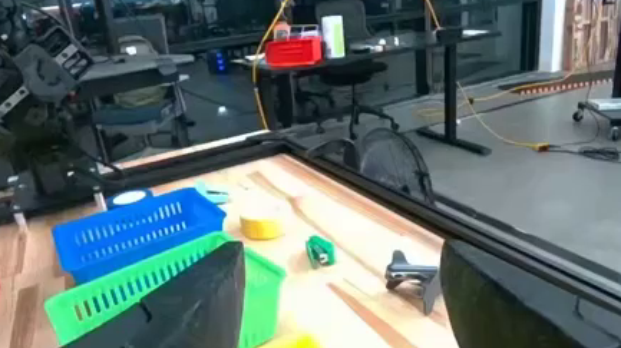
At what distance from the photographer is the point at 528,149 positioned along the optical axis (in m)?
3.208

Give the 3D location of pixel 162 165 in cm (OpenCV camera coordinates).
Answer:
(-25.6, -1.5, 79.8)

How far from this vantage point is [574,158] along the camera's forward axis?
116.61 inches

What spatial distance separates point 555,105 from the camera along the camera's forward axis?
13.663 ft

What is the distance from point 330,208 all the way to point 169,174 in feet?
1.036

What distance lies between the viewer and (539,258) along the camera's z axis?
395 mm

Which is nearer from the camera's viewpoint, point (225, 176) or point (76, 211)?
point (76, 211)

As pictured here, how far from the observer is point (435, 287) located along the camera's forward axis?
15.34 inches

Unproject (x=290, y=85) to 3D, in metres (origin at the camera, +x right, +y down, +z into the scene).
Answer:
(-0.152, -0.664, 3.482)

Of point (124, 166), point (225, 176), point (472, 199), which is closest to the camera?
point (225, 176)

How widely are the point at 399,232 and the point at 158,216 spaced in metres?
0.273

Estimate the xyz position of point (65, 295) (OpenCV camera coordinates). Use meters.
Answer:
(-0.189, 0.094, 0.350)

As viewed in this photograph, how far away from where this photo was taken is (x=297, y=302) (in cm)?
40.8

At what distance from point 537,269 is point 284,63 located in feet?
7.654

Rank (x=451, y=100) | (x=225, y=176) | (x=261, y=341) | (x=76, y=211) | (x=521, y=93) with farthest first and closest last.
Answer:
(x=521, y=93) > (x=451, y=100) > (x=225, y=176) > (x=76, y=211) > (x=261, y=341)

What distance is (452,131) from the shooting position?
11.737ft

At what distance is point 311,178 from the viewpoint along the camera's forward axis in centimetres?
69.2

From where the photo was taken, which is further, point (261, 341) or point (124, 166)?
point (124, 166)

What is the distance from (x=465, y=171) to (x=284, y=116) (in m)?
1.450

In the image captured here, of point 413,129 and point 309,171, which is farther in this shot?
point 413,129

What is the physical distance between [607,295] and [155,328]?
0.375m

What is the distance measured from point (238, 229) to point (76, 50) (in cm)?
27.5

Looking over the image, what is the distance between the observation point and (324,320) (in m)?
0.380
